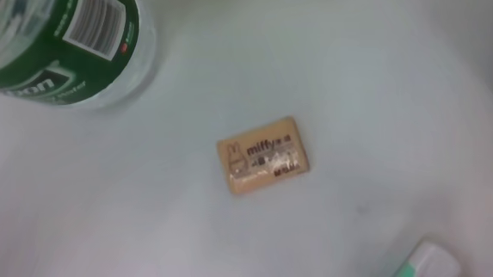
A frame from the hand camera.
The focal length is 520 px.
A ruler laid along the tan eraser would read about 3.2 centimetres.
A gripper closing on the tan eraser needs an opening of about 2.2 centimetres.
